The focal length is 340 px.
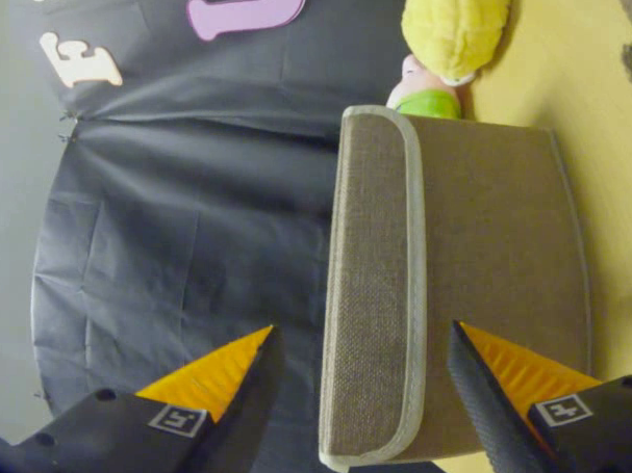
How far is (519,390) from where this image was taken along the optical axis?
83mm

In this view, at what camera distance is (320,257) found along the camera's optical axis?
894 mm

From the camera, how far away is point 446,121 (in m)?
0.22

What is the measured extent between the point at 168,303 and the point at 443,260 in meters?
0.96

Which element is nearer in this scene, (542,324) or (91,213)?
(542,324)

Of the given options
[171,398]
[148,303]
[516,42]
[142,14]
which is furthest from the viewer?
[148,303]

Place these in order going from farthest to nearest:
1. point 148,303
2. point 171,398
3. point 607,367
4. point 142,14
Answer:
point 148,303 → point 142,14 → point 607,367 → point 171,398

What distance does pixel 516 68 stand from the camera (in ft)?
0.85

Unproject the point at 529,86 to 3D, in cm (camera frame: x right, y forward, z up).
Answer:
(19.8, 24.5, 15.9)

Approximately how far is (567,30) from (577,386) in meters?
0.28

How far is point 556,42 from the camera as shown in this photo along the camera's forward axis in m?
0.19

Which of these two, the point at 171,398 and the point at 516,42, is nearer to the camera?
the point at 171,398

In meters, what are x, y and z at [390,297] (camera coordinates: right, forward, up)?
(0.036, 0.162, -0.035)

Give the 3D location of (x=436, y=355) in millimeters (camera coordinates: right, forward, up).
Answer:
(59, 159, -72)

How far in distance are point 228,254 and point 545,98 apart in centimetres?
87.0

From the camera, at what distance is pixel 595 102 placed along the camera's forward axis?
6.43 inches

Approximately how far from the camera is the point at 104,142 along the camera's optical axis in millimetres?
1142

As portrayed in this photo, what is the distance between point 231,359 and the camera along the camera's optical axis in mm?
119

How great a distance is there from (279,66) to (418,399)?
2.882ft

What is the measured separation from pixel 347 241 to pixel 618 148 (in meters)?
0.19

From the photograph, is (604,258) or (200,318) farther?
(200,318)

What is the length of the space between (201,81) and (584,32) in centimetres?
98.2

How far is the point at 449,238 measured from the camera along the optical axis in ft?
0.61
